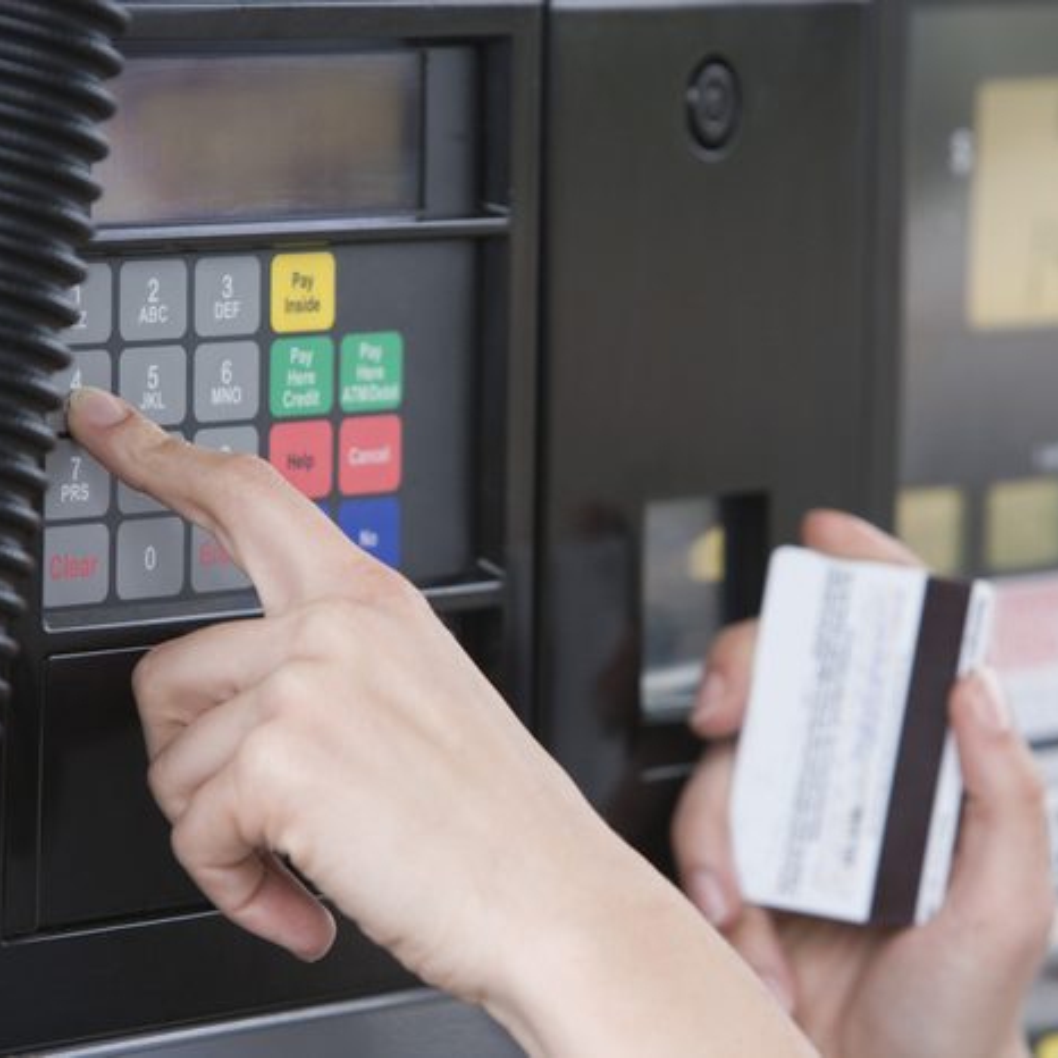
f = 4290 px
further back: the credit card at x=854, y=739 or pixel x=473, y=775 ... The credit card at x=854, y=739
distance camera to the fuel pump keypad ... 973 millimeters
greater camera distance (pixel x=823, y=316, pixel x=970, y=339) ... Pixel x=970, y=339
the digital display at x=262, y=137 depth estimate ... 967 millimeters
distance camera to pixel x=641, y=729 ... 1064 millimeters
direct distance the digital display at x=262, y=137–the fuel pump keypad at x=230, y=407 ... 62 millimeters
